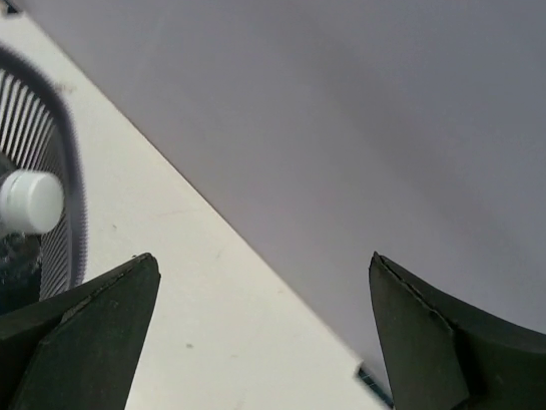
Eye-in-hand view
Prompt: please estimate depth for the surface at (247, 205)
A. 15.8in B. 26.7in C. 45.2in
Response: B.

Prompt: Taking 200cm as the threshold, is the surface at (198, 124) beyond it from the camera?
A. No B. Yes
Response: A.

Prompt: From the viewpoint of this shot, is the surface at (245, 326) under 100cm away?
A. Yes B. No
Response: A.

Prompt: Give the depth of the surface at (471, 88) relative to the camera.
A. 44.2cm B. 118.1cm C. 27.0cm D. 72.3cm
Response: A.

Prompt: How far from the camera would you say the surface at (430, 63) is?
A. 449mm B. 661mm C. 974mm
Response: A.

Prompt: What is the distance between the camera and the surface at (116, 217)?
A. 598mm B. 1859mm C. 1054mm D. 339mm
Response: A.

